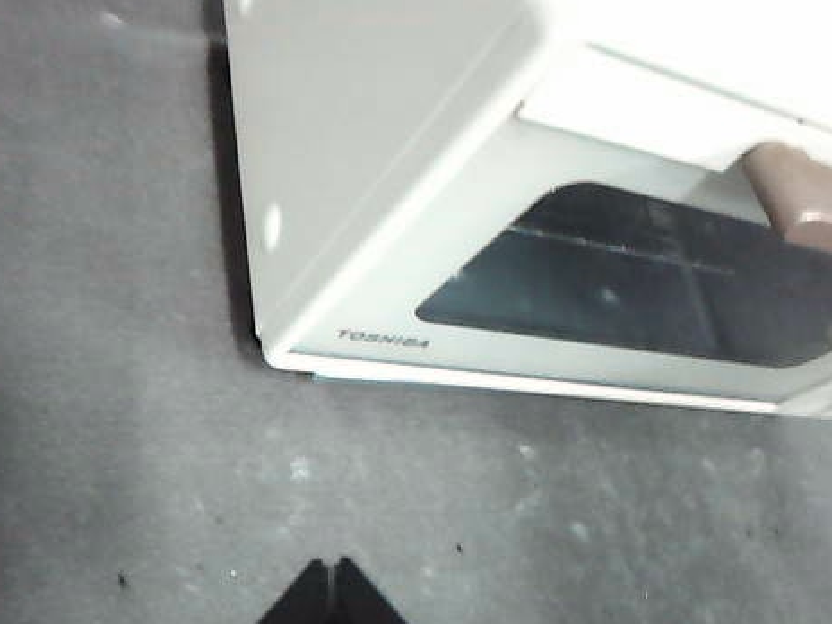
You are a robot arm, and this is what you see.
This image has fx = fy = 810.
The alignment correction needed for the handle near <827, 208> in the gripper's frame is 13 centimetres right and 4 centimetres up.
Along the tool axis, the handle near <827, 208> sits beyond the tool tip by 11 centimetres.
